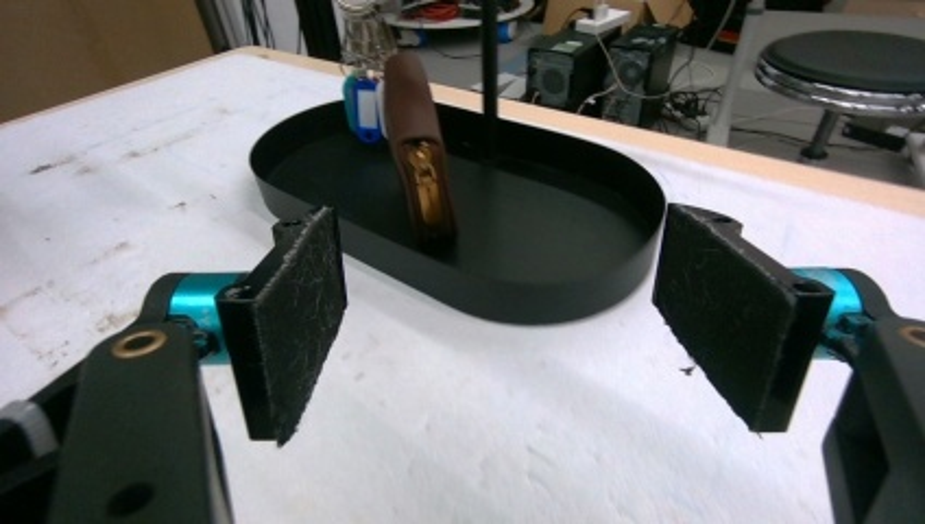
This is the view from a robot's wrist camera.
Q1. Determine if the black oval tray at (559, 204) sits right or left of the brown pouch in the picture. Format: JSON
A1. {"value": "right"}

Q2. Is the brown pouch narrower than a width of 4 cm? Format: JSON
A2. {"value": true}

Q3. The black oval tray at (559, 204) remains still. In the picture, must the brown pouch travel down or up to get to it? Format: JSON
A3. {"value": "down"}

